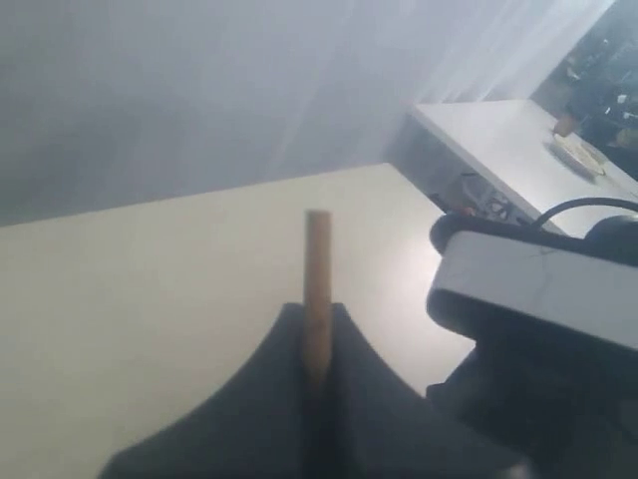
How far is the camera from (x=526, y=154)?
1531 millimetres

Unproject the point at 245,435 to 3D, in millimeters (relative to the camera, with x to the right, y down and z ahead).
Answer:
(-9, 27, 61)

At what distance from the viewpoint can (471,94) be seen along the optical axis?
5.146 feet

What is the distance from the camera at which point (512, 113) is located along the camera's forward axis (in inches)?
75.10

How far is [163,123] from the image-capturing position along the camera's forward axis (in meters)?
0.831

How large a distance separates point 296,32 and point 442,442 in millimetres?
885

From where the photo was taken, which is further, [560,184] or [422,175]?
[422,175]

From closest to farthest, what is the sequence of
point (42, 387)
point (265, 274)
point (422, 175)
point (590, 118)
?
point (42, 387) → point (265, 274) → point (422, 175) → point (590, 118)

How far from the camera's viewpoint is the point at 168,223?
538mm

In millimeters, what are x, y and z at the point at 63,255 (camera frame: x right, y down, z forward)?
(-225, 34, 439)

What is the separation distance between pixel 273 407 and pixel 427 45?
1.221 metres

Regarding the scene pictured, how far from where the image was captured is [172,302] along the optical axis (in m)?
0.457

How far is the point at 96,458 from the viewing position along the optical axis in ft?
1.080

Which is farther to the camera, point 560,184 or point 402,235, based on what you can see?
point 560,184

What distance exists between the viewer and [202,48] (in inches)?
30.32

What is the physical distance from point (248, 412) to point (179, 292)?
422 millimetres

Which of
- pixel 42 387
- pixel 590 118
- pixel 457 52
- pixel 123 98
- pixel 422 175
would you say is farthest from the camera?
pixel 590 118

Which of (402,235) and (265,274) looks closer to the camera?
(265,274)

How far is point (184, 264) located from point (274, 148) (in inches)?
24.17

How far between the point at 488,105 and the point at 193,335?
1578 millimetres

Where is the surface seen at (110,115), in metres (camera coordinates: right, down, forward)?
(-0.315, -0.155, 0.752)

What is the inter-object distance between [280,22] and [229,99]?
0.159m

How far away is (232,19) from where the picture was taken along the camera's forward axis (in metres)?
0.767
